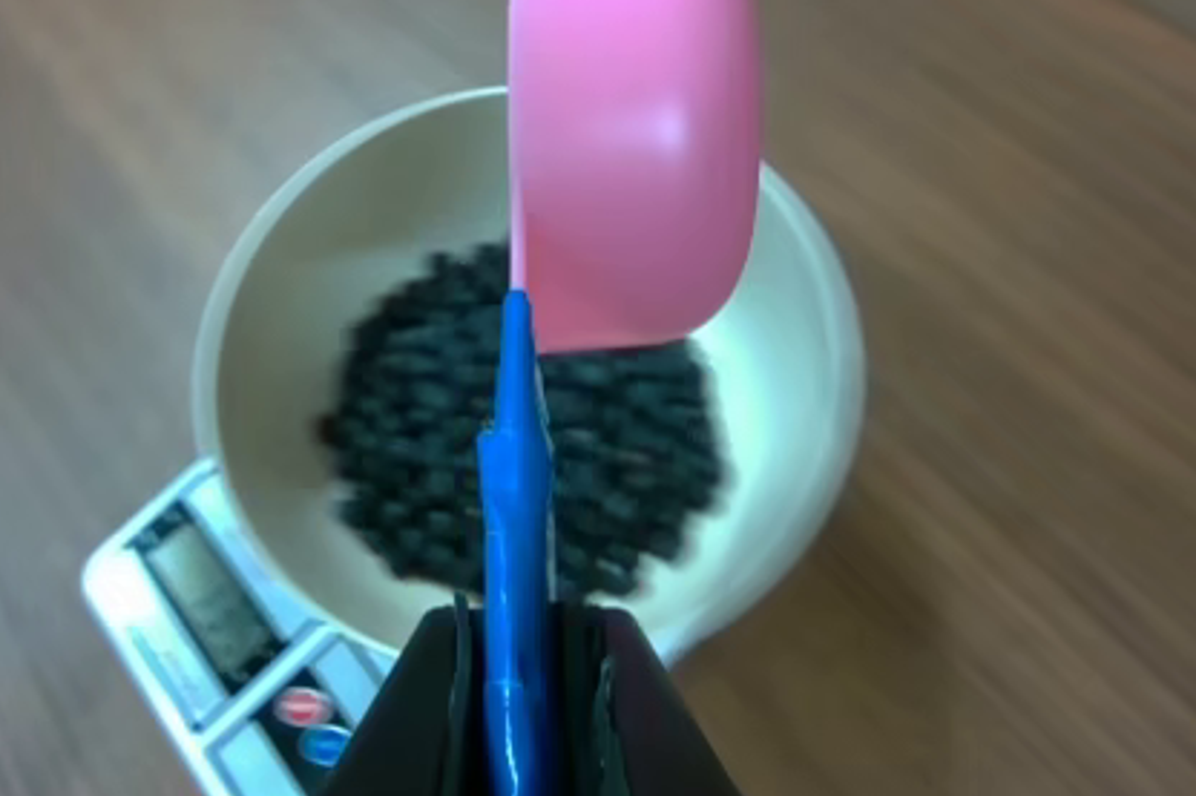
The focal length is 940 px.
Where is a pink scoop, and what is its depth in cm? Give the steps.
Position in the image: (633, 4)
Opposite edges: (510, 119), (760, 119)
Apparent span = 760 - 510 = 250 px
True span ≈ 3.5 cm
Depth = focal length · true span / apparent span = 940 · 3.5 / 250 = 13.2 cm
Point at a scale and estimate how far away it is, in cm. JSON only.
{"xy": [254, 679], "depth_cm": 28.9}
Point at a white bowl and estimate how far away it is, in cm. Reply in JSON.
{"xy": [395, 196], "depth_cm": 29.4}
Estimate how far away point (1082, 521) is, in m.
0.31
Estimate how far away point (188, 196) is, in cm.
40.2
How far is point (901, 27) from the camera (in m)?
0.41
